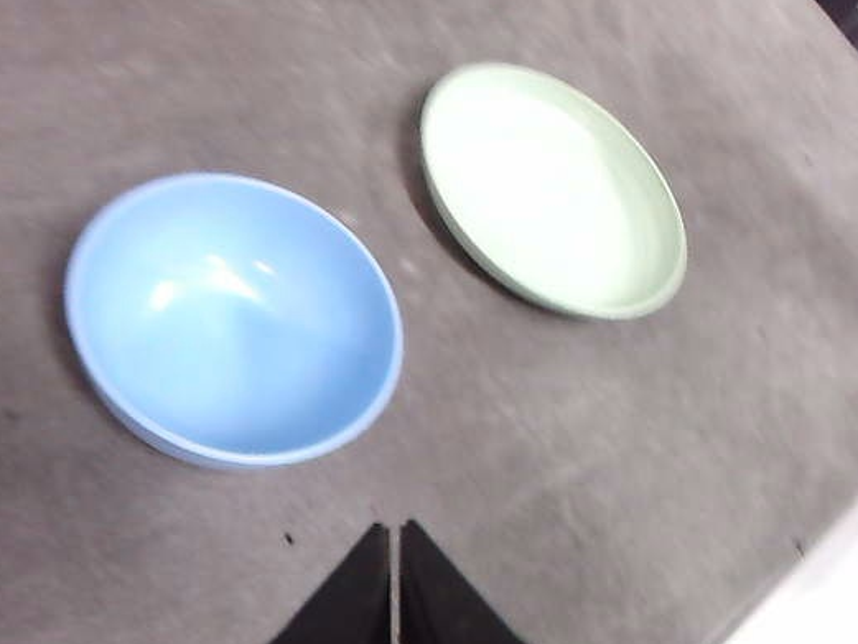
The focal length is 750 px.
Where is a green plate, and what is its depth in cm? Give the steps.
Location: (552, 188)
Edge pixels: (437, 82), (662, 307)
Size in pixels = √((662 - 437)² + (307 - 82)²) = 318 px
Real size ≈ 20.2 cm
Distance from the camera = focal length · real size / size in pixels = 750 · 20.2 / 318 = 47.6 cm
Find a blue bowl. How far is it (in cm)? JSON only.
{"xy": [237, 318], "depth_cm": 35.3}
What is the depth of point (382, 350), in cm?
33.4
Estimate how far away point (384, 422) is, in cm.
37.5
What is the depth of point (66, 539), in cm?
28.9
